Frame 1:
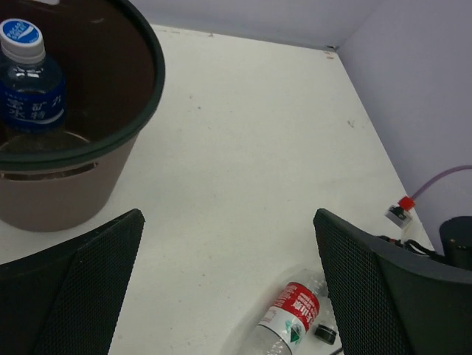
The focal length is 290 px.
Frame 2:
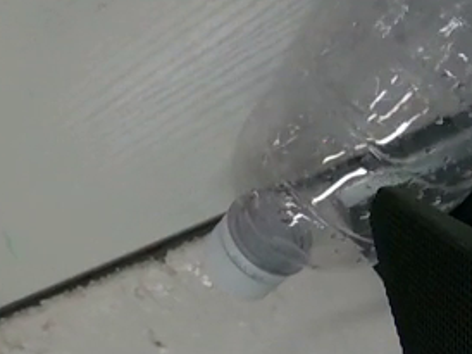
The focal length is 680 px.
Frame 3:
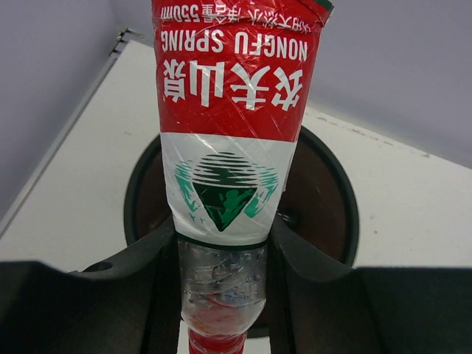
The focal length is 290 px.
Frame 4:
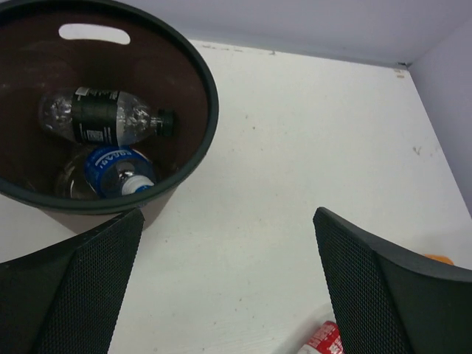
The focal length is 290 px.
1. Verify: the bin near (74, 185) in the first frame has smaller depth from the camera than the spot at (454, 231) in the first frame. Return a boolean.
true
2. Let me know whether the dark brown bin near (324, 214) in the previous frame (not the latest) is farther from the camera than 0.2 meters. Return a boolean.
true
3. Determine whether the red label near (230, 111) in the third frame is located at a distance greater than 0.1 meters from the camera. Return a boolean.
false
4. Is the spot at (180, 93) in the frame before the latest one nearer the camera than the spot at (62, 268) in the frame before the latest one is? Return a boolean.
true
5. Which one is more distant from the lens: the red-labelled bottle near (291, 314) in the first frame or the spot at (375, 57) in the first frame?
spot at (375, 57) in the first frame
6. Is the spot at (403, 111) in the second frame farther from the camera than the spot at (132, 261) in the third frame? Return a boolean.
true
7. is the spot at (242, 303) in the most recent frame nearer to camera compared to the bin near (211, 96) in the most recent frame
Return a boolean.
false
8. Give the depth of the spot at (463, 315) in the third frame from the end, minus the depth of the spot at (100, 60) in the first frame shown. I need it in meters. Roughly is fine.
-0.18
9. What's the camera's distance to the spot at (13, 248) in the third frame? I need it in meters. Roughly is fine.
0.42
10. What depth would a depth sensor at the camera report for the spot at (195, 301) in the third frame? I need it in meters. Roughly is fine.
0.12
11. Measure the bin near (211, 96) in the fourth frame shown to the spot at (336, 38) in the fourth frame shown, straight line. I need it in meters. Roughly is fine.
0.59
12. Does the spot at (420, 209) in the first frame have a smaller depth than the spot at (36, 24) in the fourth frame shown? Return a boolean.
false
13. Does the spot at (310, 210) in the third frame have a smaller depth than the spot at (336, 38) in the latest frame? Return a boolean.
true
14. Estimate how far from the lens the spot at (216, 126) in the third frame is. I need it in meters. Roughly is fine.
0.09
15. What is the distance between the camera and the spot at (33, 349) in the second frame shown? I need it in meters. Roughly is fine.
0.37
